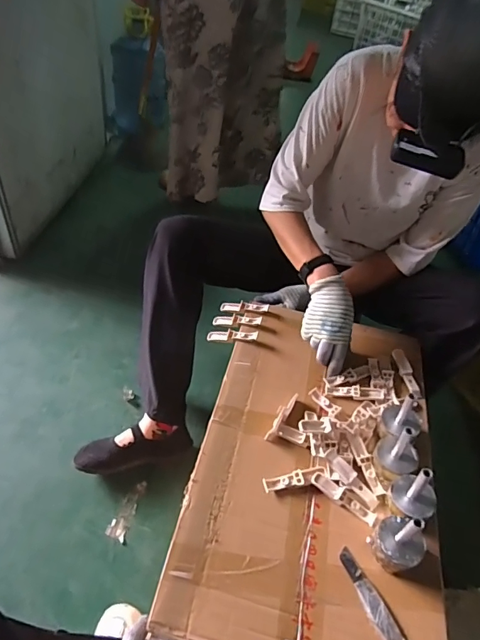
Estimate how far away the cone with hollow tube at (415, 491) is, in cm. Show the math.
Opposite edges: (424, 468), (424, 520)
Physical size ≈ 7.1 cm
Apparent size = 520 - 468 = 52 px
Focal length ≈ 440 px
Distance from the camera = focal length × physical size / apparent size = 440 × 7.1 / 52 = 60.1 cm
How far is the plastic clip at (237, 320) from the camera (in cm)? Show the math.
Opposite edges: (213, 320), (262, 320)
Physical size ≈ 9.9 cm
Apparent size = 262 - 213 = 49 px
Distance from the camera = focal length × physical size / apparent size = 440 × 9.9 / 49 = 88.9 cm
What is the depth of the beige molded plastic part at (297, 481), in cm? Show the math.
Opposite edges: (262, 483), (325, 472)
Physical size ≈ 9.4 cm
Apparent size = √((325 - 262)² + (483 - 472)²) = 64 px
Distance from the camera = focal length × physical size / apparent size = 440 × 9.4 / 64 = 64.6 cm
